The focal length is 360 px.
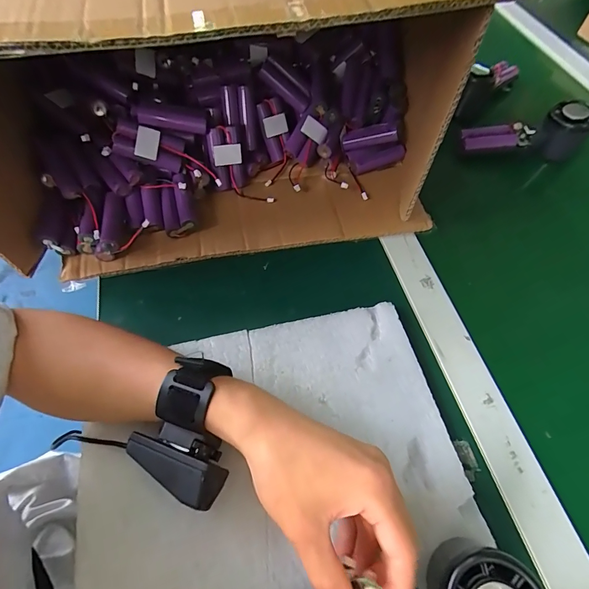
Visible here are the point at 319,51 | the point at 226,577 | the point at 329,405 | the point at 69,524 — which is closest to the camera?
the point at 226,577

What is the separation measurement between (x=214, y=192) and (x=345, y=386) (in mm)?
255

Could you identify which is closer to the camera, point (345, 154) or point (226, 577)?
point (226, 577)

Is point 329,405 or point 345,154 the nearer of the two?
point 329,405

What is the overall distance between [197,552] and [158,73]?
1.479 feet

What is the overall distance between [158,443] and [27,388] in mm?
111

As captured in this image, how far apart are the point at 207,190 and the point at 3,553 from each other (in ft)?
1.140

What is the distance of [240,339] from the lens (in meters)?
0.326

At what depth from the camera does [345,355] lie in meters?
0.318

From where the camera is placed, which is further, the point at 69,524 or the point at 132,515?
the point at 69,524

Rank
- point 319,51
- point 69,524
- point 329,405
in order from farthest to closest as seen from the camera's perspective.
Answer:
point 319,51 > point 69,524 > point 329,405

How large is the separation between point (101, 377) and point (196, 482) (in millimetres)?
96

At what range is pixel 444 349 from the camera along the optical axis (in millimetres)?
333

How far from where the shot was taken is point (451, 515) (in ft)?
0.855

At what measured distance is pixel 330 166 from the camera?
43.4 cm

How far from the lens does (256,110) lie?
0.412 m

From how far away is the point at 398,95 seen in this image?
0.420 metres

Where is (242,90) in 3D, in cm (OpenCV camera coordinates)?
(-5.6, -22.0, 39.0)

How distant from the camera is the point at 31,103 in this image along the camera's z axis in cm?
34.8

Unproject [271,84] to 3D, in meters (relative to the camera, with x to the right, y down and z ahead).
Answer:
(-0.027, -0.246, 0.425)

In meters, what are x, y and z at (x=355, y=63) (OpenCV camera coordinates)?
(0.073, -0.279, 0.438)

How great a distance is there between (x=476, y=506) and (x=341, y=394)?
124 mm

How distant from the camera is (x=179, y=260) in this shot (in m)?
0.373
